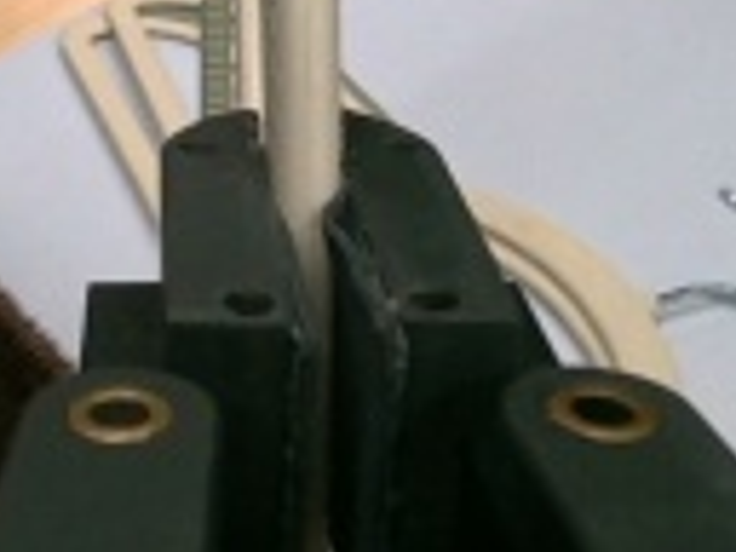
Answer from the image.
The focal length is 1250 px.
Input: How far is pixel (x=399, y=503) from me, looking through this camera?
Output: 8.3 centimeters.
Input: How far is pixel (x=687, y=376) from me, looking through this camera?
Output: 42.4 centimeters.
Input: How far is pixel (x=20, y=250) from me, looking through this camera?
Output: 42.4 centimeters.
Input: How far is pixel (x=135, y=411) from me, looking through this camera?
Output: 7.4 centimeters.
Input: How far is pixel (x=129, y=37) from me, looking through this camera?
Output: 48.9 centimeters.
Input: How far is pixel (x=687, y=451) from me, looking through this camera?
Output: 7.4 centimeters.
